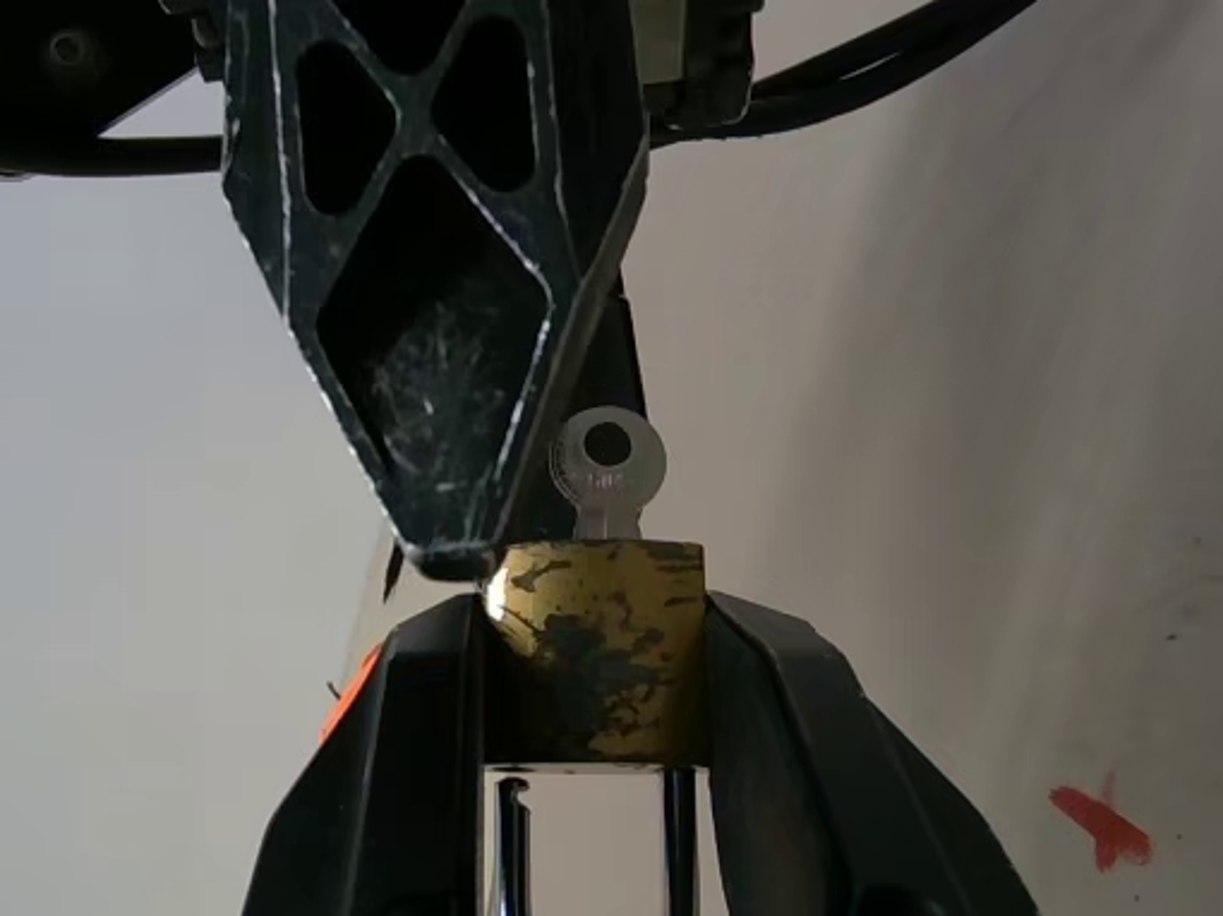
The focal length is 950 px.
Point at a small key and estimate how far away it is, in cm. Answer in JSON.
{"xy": [610, 454], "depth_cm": 9.8}
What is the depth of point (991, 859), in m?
0.063
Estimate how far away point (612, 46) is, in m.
0.066
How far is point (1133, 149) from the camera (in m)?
0.158
